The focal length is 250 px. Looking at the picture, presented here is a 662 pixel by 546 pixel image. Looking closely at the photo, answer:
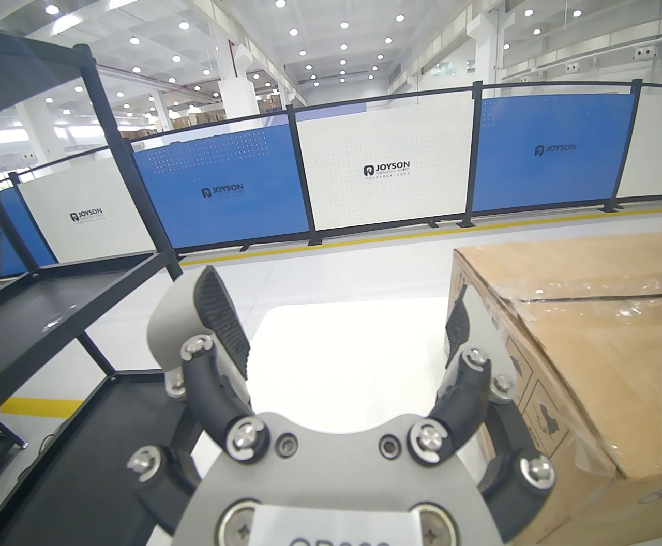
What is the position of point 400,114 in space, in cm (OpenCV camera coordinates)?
(48.8, -125.9, 191.7)

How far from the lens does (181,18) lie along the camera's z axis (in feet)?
11.80

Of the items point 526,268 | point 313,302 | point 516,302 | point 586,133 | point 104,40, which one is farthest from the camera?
point 104,40

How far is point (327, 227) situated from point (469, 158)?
1360mm

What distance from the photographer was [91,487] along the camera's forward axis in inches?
16.21

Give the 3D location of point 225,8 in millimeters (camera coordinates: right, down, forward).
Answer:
(-1894, -4452, 3770)

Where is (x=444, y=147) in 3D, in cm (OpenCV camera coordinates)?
(88.4, -105.3, 203.1)

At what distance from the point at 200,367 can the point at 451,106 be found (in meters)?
2.44

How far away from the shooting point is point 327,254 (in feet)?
7.06

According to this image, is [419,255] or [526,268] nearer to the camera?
[526,268]

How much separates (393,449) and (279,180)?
2.31 metres

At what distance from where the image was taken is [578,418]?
11.0cm

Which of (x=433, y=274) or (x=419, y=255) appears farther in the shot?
(x=419, y=255)

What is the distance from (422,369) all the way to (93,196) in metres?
3.14

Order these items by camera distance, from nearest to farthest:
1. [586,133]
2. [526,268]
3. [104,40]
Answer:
[526,268]
[586,133]
[104,40]

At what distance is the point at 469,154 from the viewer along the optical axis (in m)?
2.05

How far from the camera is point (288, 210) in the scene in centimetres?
227.2

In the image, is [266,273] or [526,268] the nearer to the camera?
[526,268]

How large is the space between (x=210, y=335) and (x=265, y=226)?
7.890 feet

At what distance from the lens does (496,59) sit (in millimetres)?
4117

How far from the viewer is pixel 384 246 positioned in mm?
2143

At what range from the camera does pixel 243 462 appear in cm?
5.5

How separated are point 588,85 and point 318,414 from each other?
3042 mm
